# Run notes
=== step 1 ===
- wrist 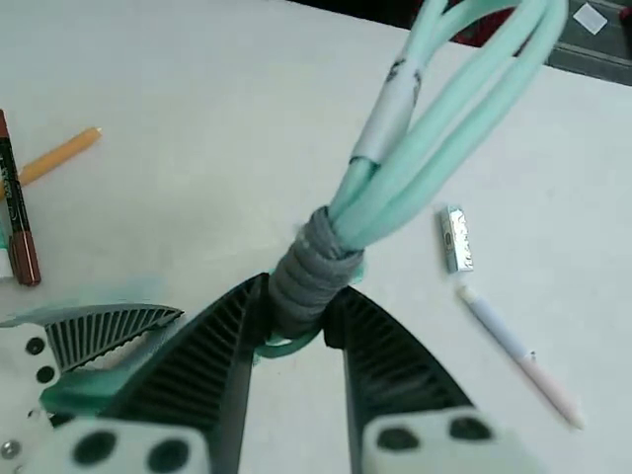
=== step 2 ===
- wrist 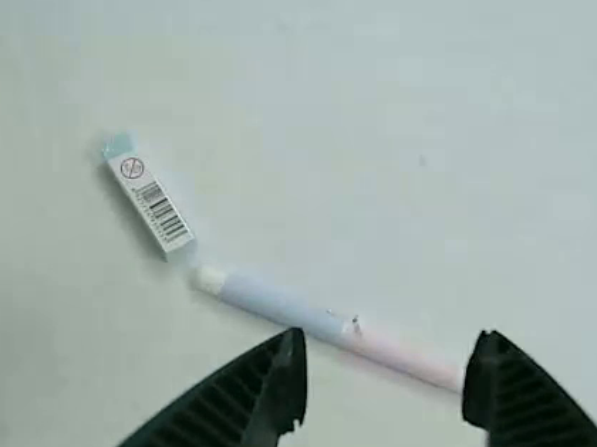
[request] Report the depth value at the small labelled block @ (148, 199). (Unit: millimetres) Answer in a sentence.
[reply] I'd say 316mm.
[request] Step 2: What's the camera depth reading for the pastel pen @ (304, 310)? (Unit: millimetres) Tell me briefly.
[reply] Close to 312mm.
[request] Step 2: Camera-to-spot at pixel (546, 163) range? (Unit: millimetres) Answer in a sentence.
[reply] The camera is 351mm from the spot at pixel (546, 163).
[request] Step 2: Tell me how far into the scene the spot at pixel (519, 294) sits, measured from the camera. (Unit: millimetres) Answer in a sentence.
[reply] I'd say 327mm.
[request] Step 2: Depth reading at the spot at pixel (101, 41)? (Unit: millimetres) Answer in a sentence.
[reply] The spot at pixel (101, 41) sits about 343mm away.
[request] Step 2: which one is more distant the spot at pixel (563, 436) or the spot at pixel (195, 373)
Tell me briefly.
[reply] Looks like the spot at pixel (195, 373).
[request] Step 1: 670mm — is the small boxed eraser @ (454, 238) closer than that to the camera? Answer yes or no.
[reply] yes
